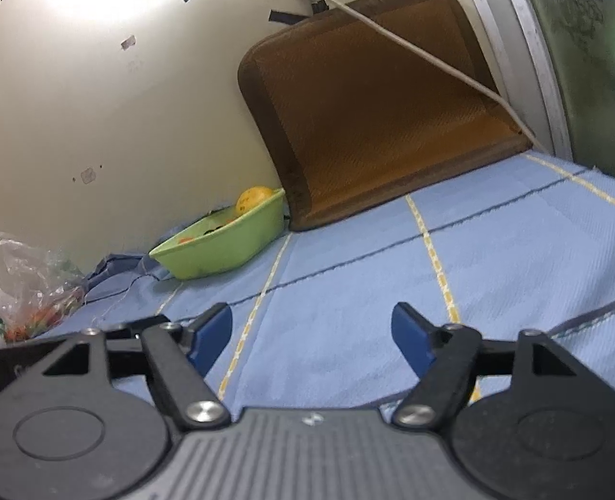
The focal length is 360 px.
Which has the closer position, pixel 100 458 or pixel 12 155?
pixel 100 458

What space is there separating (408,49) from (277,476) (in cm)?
49.7

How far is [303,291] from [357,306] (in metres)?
0.070

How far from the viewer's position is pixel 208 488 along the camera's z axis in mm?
42

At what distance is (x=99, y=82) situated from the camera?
471mm

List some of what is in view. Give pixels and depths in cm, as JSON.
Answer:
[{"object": "light green bowl", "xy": [222, 252], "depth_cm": 40.4}, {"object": "brown cushion", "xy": [376, 108], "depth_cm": 44.8}, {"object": "big yellow citrus", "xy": [253, 197], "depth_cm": 47.2}]

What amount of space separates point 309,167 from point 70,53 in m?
0.479

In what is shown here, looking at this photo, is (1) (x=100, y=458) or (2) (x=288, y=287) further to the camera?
(2) (x=288, y=287)

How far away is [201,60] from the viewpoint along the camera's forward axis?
455 millimetres

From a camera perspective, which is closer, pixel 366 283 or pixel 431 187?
pixel 366 283

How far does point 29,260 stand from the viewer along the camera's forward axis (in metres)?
0.515

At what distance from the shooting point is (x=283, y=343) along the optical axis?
0.918 feet

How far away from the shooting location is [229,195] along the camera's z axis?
0.536 m

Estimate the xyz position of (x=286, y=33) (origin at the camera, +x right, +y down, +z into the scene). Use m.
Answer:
(-0.030, -0.298, 0.428)

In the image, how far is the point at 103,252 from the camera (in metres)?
0.589

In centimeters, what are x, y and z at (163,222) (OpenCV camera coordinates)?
(-23.9, -4.4, 55.9)

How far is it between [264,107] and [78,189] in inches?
14.88

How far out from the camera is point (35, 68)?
0.464 metres
